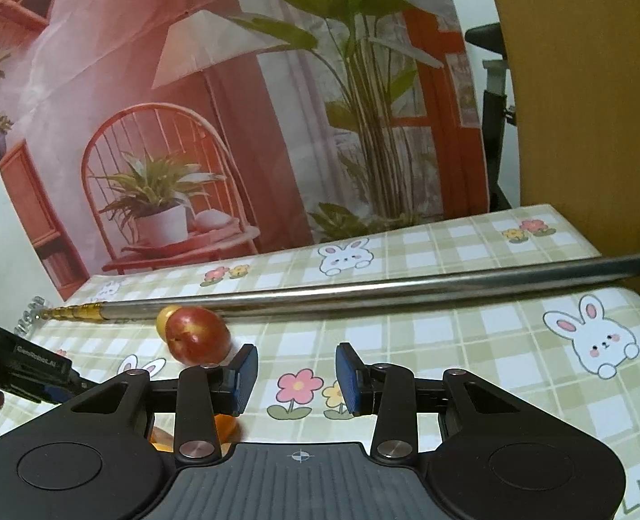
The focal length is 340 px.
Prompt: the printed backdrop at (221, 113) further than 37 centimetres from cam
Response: Yes

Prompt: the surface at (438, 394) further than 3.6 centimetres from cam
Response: Yes

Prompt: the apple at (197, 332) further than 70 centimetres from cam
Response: No

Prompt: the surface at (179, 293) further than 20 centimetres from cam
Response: Yes

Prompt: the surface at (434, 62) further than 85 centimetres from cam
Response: No

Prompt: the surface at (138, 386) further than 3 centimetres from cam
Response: Yes

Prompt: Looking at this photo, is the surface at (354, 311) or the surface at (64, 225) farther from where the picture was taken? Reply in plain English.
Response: Checking the surface at (354, 311) against the surface at (64, 225), the farther from the camera turns out to be the surface at (64, 225).

